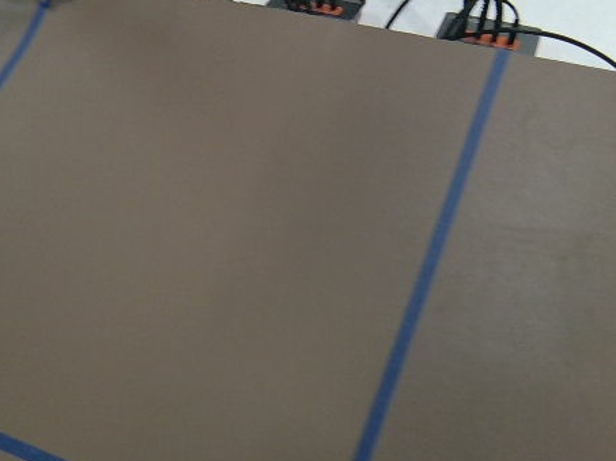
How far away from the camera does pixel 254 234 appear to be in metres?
0.436

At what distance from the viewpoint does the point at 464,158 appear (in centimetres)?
45.7

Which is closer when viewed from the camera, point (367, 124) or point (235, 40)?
point (367, 124)

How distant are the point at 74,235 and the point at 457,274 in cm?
26.7

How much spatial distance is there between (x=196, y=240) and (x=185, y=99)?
0.119m

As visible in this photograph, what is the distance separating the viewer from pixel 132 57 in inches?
19.76

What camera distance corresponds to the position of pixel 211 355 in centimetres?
40.2

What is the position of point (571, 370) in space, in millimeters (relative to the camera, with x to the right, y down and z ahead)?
(162, 86, 395)

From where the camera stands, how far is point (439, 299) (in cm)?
41.4

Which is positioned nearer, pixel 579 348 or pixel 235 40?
pixel 579 348

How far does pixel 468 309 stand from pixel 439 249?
0.044m

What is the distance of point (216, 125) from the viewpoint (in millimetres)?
474

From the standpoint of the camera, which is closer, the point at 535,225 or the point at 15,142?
the point at 535,225

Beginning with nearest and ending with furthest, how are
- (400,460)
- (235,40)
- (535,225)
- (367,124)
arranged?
(400,460), (535,225), (367,124), (235,40)

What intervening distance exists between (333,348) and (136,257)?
0.493 ft

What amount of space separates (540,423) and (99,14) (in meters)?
0.454

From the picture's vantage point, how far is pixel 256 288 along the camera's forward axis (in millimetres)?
420

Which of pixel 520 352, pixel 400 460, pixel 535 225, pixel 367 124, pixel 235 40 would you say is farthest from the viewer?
pixel 235 40

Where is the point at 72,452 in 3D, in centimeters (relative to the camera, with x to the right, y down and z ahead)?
(-14.7, 13.8, 37.9)

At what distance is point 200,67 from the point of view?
496 mm

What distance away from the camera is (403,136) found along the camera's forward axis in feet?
1.526

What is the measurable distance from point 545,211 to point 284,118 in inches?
7.71

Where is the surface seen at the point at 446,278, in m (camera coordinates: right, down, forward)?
(0.091, 0.032, 0.420)
